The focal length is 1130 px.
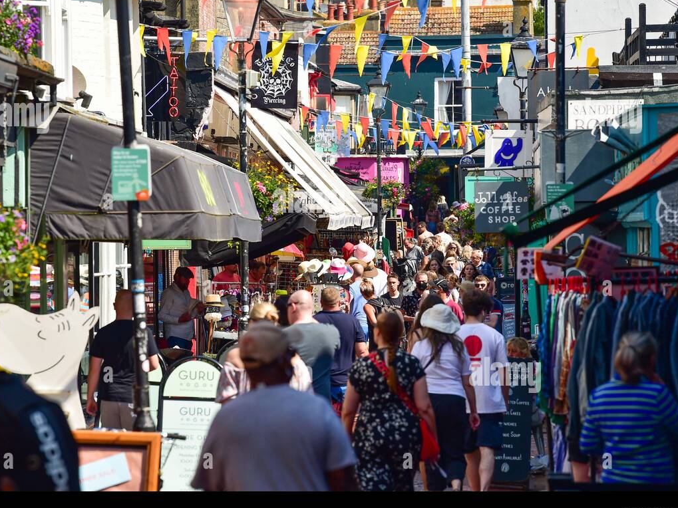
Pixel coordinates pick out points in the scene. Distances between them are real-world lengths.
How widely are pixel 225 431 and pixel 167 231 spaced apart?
7033mm

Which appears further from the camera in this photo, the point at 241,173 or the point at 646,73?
the point at 646,73

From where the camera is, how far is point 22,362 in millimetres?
9683

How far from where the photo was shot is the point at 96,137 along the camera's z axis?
12.5 m

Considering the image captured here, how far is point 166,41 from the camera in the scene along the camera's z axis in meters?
19.6

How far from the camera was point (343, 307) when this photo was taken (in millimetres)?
16556

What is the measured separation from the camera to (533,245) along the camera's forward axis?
793 inches

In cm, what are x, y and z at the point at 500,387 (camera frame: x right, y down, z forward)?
(146, 121, 1027)

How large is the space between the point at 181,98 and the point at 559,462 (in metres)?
12.7

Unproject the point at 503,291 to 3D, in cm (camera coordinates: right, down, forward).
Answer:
(310, 71, 2134)

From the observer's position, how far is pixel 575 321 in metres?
9.35

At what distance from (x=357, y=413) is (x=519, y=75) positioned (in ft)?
57.9

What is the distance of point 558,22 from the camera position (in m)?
15.0

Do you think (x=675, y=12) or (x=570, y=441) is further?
(x=675, y=12)

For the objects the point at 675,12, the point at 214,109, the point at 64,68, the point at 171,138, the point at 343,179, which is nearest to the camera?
the point at 64,68

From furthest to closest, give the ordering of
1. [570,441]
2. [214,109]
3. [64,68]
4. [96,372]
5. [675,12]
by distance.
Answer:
[675,12] > [214,109] > [64,68] > [96,372] > [570,441]

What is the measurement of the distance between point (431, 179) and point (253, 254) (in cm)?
3398

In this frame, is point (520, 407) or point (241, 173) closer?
point (520, 407)

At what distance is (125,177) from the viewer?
892 cm

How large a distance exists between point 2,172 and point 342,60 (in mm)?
45875

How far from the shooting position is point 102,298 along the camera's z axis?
18.3 metres

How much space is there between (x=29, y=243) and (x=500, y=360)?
431cm

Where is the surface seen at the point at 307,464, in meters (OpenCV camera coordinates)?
(-0.14, 0.94, 5.04)
